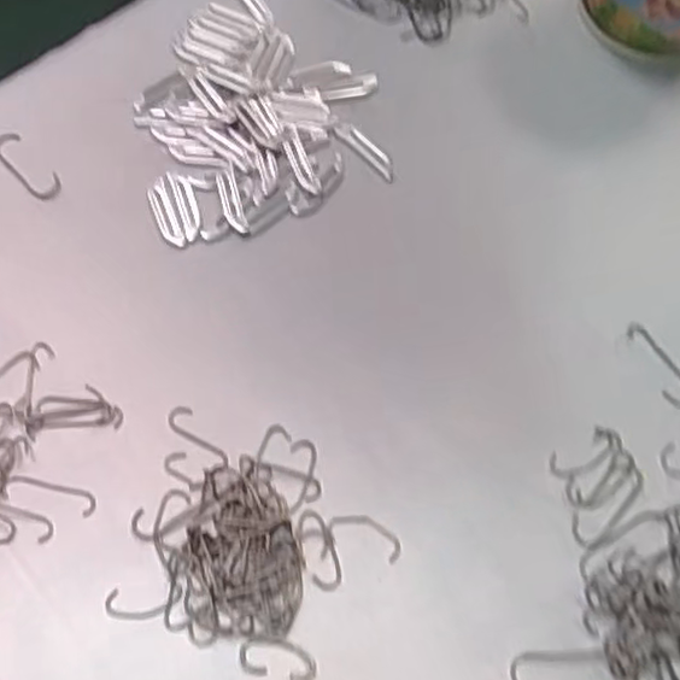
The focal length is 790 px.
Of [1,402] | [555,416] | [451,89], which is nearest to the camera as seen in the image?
[1,402]

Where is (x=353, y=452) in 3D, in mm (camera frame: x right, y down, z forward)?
(5, 52, 367)

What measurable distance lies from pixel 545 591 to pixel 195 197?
0.812 feet

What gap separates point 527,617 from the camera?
1.141 feet

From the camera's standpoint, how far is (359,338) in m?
0.39

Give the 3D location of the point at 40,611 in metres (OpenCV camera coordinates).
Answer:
(-0.129, 0.117, 0.322)

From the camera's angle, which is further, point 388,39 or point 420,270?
point 388,39

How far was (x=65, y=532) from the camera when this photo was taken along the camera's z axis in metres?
0.34

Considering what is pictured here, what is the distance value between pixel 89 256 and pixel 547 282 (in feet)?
0.75

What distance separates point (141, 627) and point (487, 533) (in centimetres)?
15.6

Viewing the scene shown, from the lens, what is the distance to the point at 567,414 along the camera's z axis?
386 millimetres

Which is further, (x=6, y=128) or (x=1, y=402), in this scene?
(x=6, y=128)

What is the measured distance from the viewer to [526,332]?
0.40 metres

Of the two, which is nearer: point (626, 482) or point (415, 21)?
point (626, 482)

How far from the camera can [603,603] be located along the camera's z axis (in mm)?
354

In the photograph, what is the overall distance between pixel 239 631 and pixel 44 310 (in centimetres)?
17.6

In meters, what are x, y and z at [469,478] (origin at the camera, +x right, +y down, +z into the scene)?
(0.057, 0.062, 0.369)

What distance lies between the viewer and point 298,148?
1.376ft

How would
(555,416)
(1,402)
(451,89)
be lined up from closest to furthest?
(1,402)
(555,416)
(451,89)

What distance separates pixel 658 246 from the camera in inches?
16.63

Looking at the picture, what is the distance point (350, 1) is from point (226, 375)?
0.24m

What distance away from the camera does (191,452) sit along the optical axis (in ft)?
1.16

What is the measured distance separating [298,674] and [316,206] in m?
0.22
